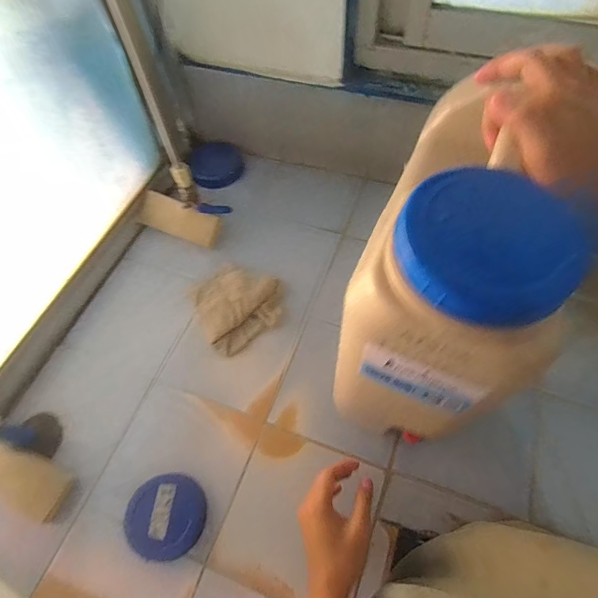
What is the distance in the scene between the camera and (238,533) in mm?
531

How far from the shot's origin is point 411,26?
644mm

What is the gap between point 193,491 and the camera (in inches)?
21.65

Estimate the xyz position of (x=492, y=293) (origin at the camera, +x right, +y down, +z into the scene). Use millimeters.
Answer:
(122, -3, 238)

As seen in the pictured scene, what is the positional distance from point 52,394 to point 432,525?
2.011ft

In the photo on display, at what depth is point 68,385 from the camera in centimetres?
62.8

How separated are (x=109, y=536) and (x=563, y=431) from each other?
69.1 cm

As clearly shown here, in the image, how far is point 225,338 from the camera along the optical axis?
66.7cm

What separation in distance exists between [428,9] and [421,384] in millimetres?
612

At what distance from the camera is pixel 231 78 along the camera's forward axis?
0.783 m

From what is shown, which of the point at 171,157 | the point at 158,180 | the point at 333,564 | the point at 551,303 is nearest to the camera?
the point at 551,303

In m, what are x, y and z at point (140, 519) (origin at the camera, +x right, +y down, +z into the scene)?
(-0.220, 0.305, 0.528)

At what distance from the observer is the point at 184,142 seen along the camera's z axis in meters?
0.872

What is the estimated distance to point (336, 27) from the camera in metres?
0.637

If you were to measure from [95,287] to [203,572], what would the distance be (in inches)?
20.42

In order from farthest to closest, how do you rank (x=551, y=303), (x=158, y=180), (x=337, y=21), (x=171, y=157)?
1. (x=158, y=180)
2. (x=171, y=157)
3. (x=337, y=21)
4. (x=551, y=303)

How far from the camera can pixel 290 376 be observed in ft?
2.124

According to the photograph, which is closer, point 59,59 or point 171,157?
point 59,59

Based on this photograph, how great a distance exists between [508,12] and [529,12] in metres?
0.029

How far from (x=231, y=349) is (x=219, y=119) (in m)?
0.522

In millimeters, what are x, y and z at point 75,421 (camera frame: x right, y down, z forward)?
(-354, 196, 611)

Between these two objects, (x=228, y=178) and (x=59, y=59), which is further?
(x=228, y=178)

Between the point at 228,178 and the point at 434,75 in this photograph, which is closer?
the point at 434,75
